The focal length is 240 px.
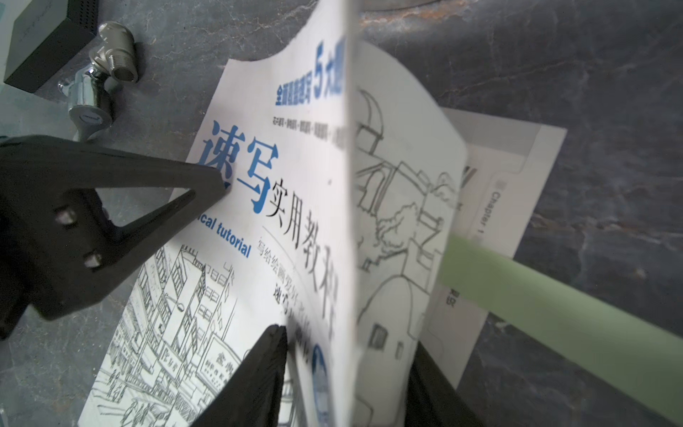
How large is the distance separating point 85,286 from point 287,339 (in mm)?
97

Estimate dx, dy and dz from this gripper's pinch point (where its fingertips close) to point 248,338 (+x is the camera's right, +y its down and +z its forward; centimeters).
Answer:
(-4.8, 1.5, 3.3)

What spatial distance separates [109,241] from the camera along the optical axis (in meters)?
0.120

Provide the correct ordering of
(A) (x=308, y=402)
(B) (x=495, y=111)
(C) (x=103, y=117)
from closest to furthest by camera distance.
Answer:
(A) (x=308, y=402), (B) (x=495, y=111), (C) (x=103, y=117)

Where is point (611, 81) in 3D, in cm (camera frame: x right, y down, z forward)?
(11.2, -4.8, 9.7)

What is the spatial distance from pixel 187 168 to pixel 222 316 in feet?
0.262

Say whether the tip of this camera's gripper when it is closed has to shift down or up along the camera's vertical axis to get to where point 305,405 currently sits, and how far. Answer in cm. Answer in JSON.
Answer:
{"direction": "down", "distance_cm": 2.0}

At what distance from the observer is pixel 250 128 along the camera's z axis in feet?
0.490

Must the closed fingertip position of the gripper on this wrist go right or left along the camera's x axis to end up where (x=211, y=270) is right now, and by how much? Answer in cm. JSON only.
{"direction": "left", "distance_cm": 7.7}

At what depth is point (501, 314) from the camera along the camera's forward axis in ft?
0.317

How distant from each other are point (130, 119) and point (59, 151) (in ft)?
0.564

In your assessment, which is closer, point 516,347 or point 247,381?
point 247,381

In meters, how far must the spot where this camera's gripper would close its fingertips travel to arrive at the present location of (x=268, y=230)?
0.066

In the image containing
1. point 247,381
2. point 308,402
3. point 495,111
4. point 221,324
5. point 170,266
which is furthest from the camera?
point 170,266

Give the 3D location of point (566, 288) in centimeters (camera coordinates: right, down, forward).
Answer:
(8.7, 2.8, 9.0)

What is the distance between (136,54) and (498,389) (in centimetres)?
37.4

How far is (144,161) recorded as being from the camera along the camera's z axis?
4.58 inches

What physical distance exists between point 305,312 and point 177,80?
0.732 feet

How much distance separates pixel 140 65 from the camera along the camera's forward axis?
0.782 ft

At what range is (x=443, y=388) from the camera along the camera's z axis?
0.205ft

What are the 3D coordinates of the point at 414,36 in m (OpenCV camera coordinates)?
(0.043, -0.088, 0.132)

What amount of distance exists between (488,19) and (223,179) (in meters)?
0.168

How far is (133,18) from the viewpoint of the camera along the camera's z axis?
259 mm

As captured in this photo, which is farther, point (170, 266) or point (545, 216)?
point (170, 266)

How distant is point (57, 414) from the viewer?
7.90 inches

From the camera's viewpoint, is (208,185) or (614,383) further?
(208,185)

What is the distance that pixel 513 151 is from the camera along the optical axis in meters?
0.104
